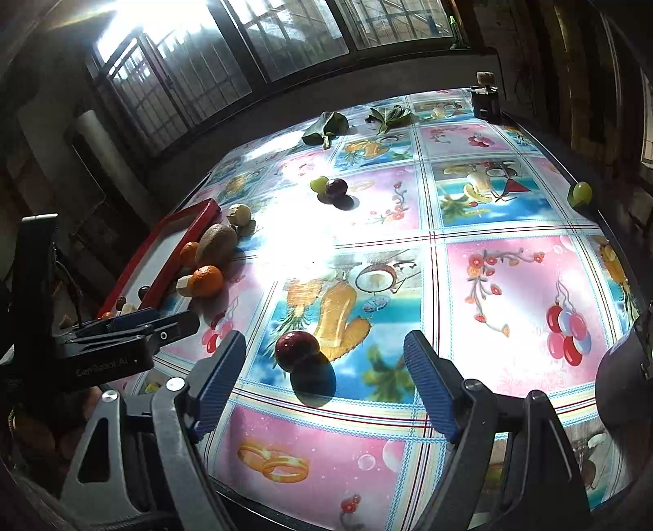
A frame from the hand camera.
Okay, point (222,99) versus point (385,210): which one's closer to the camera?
Point (385,210)
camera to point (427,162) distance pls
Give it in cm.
27.5 cm
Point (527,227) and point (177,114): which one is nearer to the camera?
Point (527,227)
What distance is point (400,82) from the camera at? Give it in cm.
95.6 cm
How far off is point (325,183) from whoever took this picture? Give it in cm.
30.2 cm
